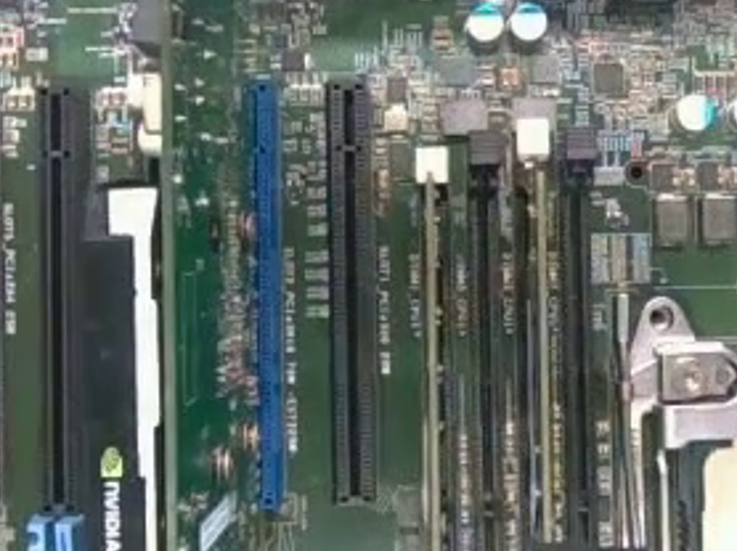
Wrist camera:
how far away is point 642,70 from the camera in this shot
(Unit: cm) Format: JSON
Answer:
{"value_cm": 22.7}
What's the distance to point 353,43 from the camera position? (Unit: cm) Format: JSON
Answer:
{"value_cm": 23.3}
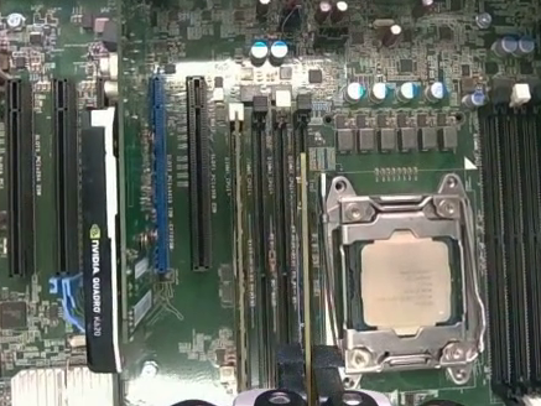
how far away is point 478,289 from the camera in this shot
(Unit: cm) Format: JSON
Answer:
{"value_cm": 23.9}
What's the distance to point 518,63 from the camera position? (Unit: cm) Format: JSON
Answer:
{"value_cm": 24.5}
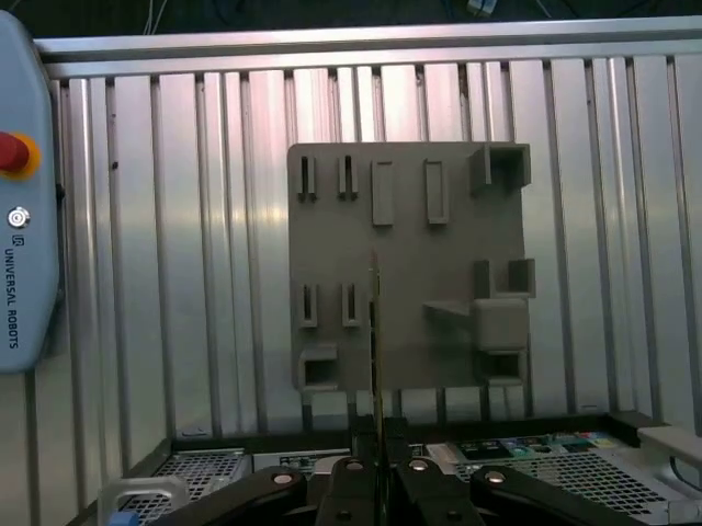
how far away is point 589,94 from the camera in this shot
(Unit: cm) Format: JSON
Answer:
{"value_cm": 40.4}
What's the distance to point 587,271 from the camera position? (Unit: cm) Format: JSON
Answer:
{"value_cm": 39.2}
